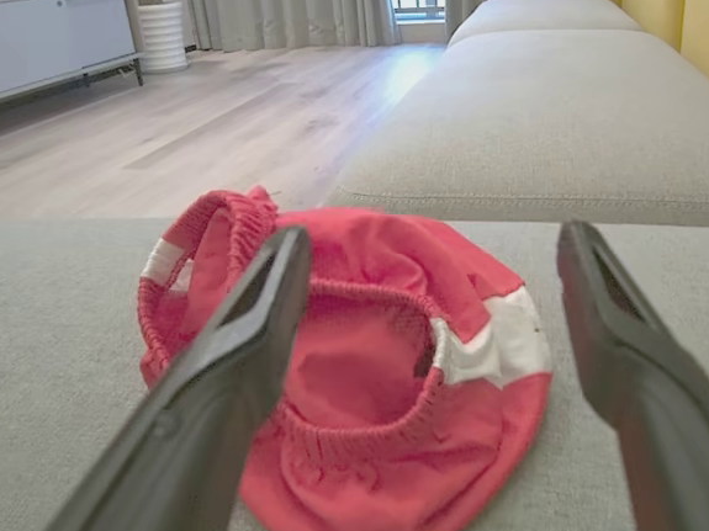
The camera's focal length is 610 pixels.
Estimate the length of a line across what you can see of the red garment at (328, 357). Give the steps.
Physical size ≈ 18.1 cm
Edge pixels: (162, 240), (504, 481)
Apparent size = √((504 − 162)² + (481 − 240)²) = 418 px
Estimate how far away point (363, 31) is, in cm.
385.3
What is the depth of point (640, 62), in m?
1.116
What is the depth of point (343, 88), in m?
2.742
